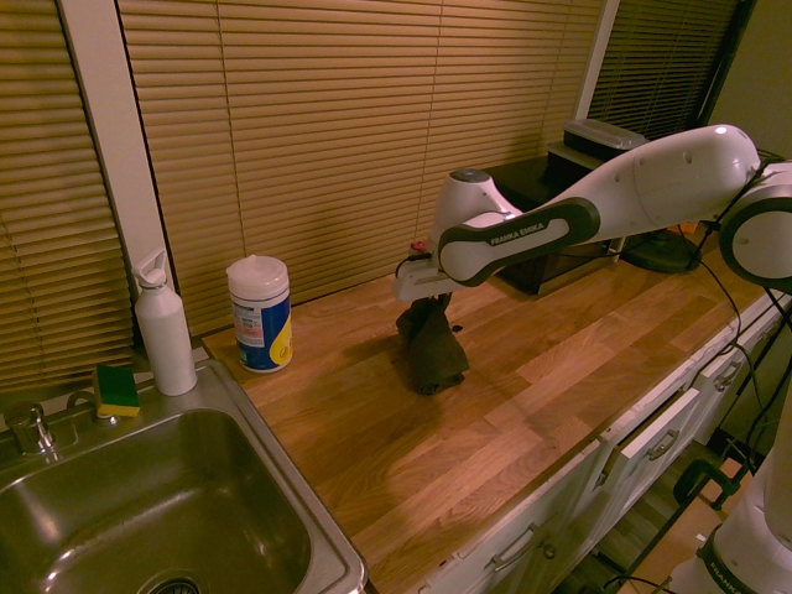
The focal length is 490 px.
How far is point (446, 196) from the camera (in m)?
0.824
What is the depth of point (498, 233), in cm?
69.7
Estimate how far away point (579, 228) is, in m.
0.630
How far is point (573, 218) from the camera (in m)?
0.630
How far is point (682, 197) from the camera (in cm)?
57.1
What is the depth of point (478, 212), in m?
0.818
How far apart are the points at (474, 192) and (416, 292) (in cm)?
22.5
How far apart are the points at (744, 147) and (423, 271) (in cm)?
50.3
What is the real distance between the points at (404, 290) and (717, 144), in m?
0.522
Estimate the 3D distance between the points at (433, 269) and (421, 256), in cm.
3.4
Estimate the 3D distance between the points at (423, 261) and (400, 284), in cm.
5.9
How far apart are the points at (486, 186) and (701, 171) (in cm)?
31.8
